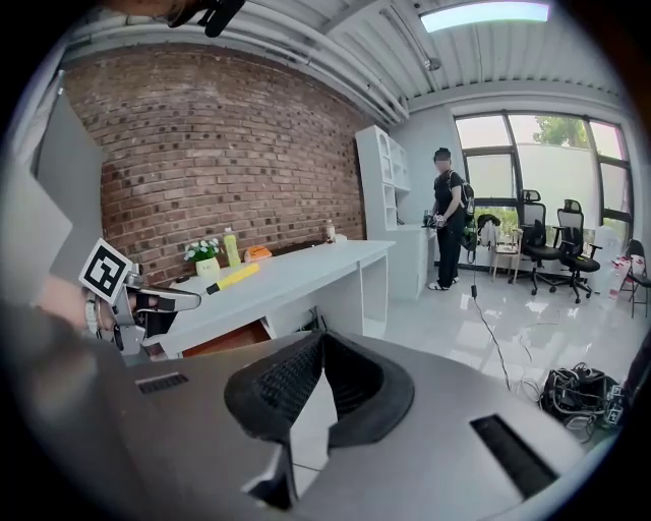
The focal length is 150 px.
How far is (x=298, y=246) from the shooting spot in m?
1.072

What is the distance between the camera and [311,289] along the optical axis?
60.1cm

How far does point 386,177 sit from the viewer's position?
1.471 metres

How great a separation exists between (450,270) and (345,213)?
1367mm

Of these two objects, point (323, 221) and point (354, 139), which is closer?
point (323, 221)

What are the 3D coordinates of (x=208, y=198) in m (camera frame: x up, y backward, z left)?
(0.331, -0.714, 0.676)

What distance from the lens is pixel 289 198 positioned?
108.6 cm

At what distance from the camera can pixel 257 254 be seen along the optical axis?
0.867 meters

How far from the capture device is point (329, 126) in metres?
1.271

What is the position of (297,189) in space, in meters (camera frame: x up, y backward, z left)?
(0.523, -1.126, 0.227)

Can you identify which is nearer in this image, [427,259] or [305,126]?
[305,126]

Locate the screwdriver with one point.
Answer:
(235, 278)

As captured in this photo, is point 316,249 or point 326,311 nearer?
point 316,249

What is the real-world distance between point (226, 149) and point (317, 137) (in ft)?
2.731

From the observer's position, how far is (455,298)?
1339 millimetres

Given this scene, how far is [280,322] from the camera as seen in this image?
94.6 cm

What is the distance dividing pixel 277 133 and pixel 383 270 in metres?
1.283

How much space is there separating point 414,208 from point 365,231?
1155 mm

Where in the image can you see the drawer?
(219, 339)
